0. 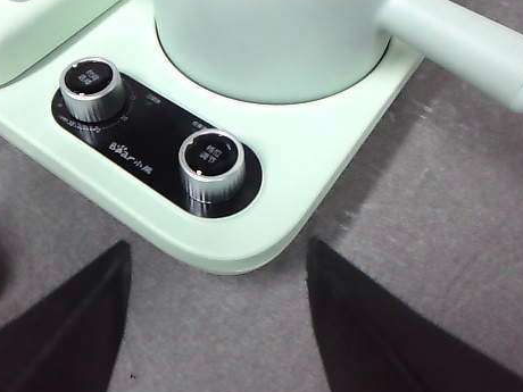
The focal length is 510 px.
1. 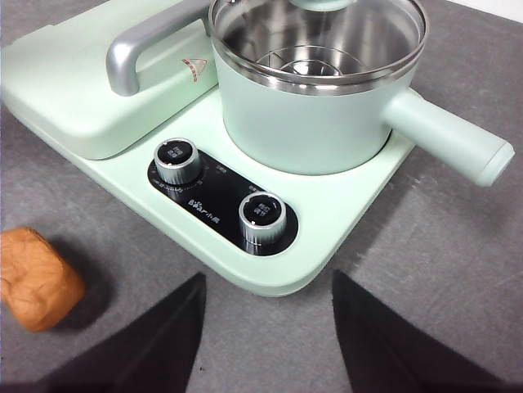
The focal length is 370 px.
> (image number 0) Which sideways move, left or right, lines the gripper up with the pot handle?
Right
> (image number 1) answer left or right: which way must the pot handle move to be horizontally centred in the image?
Left
